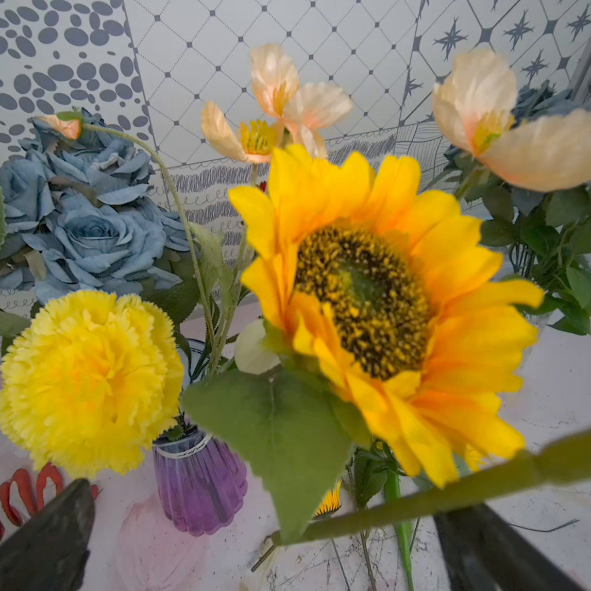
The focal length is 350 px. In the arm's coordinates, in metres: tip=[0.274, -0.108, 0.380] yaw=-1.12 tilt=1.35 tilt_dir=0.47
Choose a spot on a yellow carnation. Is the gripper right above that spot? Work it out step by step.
Yellow carnation: at (93, 370)
Spot straight below the gripper: (263, 497)
Error right in the picture ≈ -0.073 m
Error up in the picture ≈ 0.055 m
Picture right, in the arm's axes = (cos(yaw), sin(yaw)) = (cos(-1.12), sin(-1.12)) = (0.436, -0.900)
Picture up, in the arm's axes = (-sin(yaw), cos(yaw)) = (0.900, 0.436)
Move = error right * picture right + error up * picture up = -0.073 * (0.436, -0.900) + 0.055 * (0.900, 0.436) = (0.018, 0.090) m
Target = tip + move = (0.274, -0.108) + (0.018, 0.090) = (0.292, -0.018) m
Distance to move = sqrt(0.018^2 + 0.090^2) = 0.092 m
Lined up (within 0.02 m)? 0.092 >= 0.02, so no
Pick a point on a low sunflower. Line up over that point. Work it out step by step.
Low sunflower: at (343, 312)
Spot straight below the gripper: (263, 497)
Error right in the picture ≈ 0.026 m
Error up in the picture ≈ 0.035 m
Picture right, in the arm's axes = (cos(yaw), sin(yaw)) = (cos(-1.12), sin(-1.12)) = (0.436, -0.900)
Picture up, in the arm's axes = (-sin(yaw), cos(yaw)) = (0.900, 0.436)
Move = error right * picture right + error up * picture up = 0.026 * (0.436, -0.900) + 0.035 * (0.900, 0.436) = (0.043, -0.008) m
Target = tip + move = (0.274, -0.108) + (0.043, -0.008) = (0.317, -0.116) m
Distance to move = sqrt(0.043^2 + (-0.008)^2) = 0.044 m
Already lined up (within 0.02 m)? 0.044 >= 0.02, so no
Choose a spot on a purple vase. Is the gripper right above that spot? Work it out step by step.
Purple vase: at (203, 486)
Spot straight below the gripper: (263, 497)
Error right in the picture ≈ -0.074 m
Error up in the picture ≈ 0.117 m
Picture right, in the arm's axes = (cos(yaw), sin(yaw)) = (cos(-1.12), sin(-1.12)) = (0.436, -0.900)
Picture up, in the arm's axes = (-sin(yaw), cos(yaw)) = (0.900, 0.436)
Move = error right * picture right + error up * picture up = -0.074 * (0.436, -0.900) + 0.117 * (0.900, 0.436) = (0.073, 0.118) m
Target = tip + move = (0.274, -0.108) + (0.073, 0.118) = (0.347, 0.010) m
Distance to move = sqrt(0.073^2 + 0.118^2) = 0.139 m
Lined up (within 0.02 m)? 0.139 >= 0.02, so no
